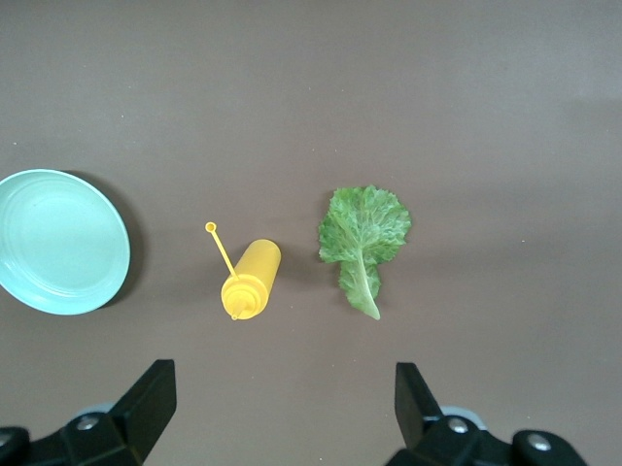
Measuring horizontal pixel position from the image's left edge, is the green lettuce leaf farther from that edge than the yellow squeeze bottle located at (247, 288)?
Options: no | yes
yes
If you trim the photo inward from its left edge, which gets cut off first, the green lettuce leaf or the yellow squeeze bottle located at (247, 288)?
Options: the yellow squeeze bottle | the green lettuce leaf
the yellow squeeze bottle
